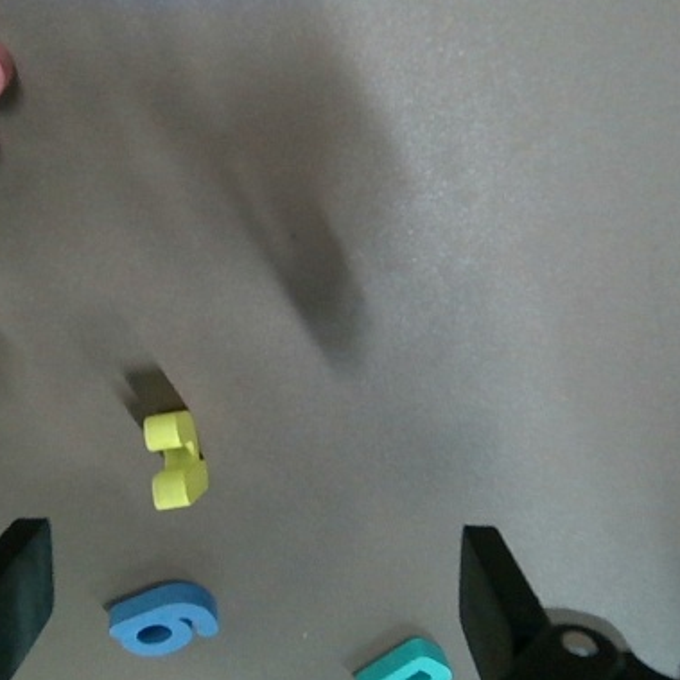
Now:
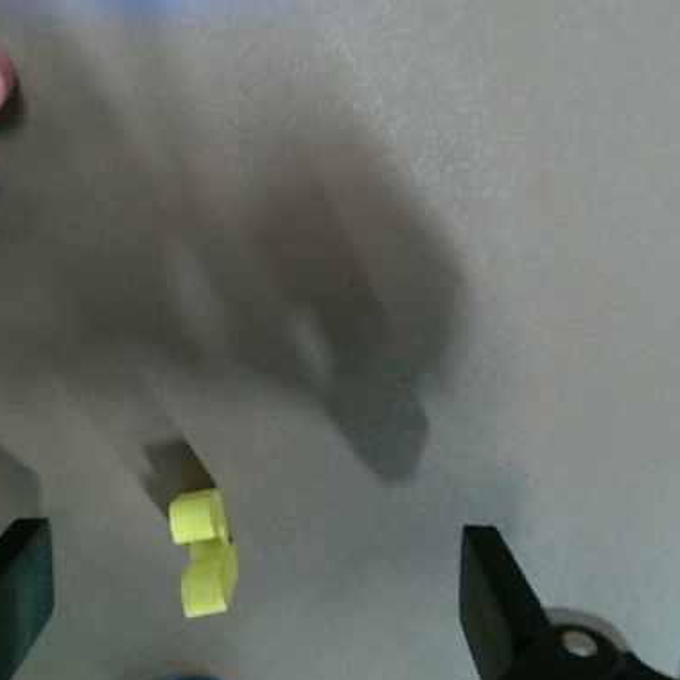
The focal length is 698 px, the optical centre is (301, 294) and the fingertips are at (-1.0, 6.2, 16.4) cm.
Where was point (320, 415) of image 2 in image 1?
[283, 348]
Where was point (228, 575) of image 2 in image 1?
[197, 481]
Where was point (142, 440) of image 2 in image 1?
[123, 367]
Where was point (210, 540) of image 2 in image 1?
[179, 449]
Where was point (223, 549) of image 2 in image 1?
[191, 460]
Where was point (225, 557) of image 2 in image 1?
[193, 466]
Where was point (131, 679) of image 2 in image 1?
[119, 574]
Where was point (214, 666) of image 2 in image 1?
[190, 566]
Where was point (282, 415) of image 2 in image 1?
[247, 348]
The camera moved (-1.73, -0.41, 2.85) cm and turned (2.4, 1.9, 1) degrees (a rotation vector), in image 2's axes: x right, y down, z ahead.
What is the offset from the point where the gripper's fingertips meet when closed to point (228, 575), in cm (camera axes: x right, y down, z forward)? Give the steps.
In image 1: (197, 481)
Lens distortion: small
Corrected for the turn = (197, 481) rotated by (-2.4, -1.9, -1) degrees = (175, 516)
Parallax in y = 516 - 575 = -59 px
Pixels from centre = 516 - 294 = 222 px
Depth = (focal length × move down - pixels from centre × move ahead) / parallax = (698 × (-0.41) - 222 × 2.85) / (-59) = (-286.18 - 632.7) / (-59) = -918.88 / (-59) = 15.6 cm
Right of the camera = (x - centre x) × depth / focal length = (228 - 301) × 15.6 / 698 = -1.6 cm
Down from the camera = (y - centre y) × depth / focal length = (575 - 294) × 15.6 / 698 = 6.3 cm
Offset = (right, down, depth) - fingertips = (-1.6, 6.3, 15.6) - (-1.0, 6.2, 16.4) = (-0.6, 0.1, -0.8) cm
Is that point where the fingertips would close? yes
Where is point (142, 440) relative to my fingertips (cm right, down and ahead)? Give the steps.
In image 1: (123, 367)
Lens distortion: small
Corrected for the turn = (123, 367) rotated by (-2.4, -1.9, -1) degrees = (99, 401)
Parallax in x = 99 - 142 = -43 px
Pixels from centre = 99 - 301 = -202 px
Depth = (focal length × move right - pixels from centre × move ahead) / parallax = (698 × (-1.73) - (-202) × 2.85) / (-43) = (-1207.54 - (-575.7)) / (-43) = -631.84 / (-43) = 14.7 cm
Right of the camera = (x - centre x) × depth / focal length = (142 - 301) × 14.7 / 698 = -3.3 cm
Down from the camera = (y - centre y) × depth / focal length = (440 - 294) × 14.7 / 698 = 3.1 cm
Offset = (right, down, depth) - fingertips = (-3.3, 3.1, 14.7) - (-1.0, 6.2, 16.4) = (-2.3, -3.1, -1.7) cm
Is that point where the fingertips would close? no
